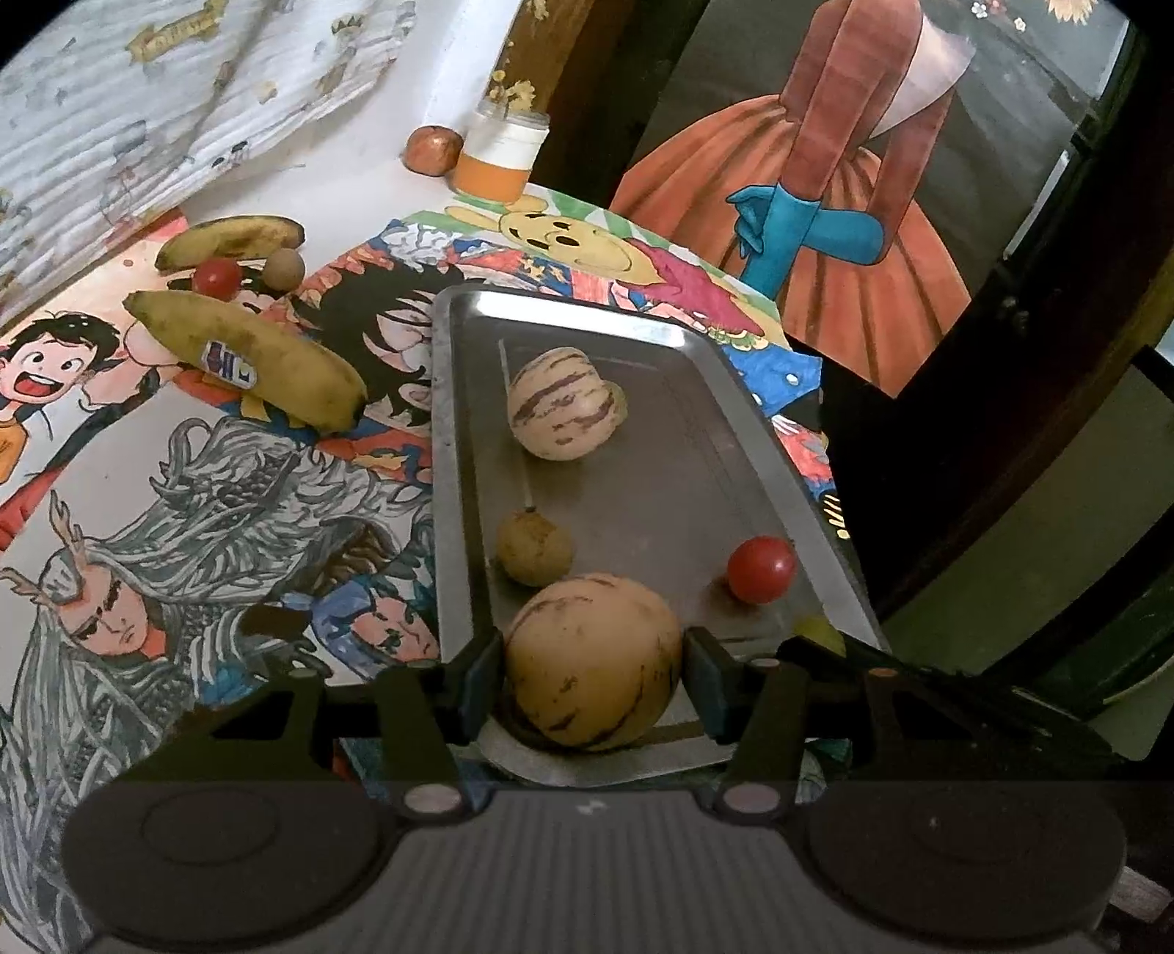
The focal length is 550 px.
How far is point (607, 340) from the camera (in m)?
0.360
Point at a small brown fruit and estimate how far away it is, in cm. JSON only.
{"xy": [534, 547], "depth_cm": 19.2}
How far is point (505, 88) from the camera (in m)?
0.481
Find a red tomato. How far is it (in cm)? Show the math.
Position in the image: (761, 569)
Opposite edges: (753, 606), (768, 535)
Size in pixels = √((768 - 753)² + (606 - 535)²) = 73 px
Physical size ≈ 3.2 cm
Distance = focal length · physical size / size in pixels = 550 · 3.2 / 73 = 24.1 cm
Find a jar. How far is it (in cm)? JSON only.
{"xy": [503, 158], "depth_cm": 46.1}
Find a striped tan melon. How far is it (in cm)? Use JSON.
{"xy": [593, 661], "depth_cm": 13.4}
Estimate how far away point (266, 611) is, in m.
0.151
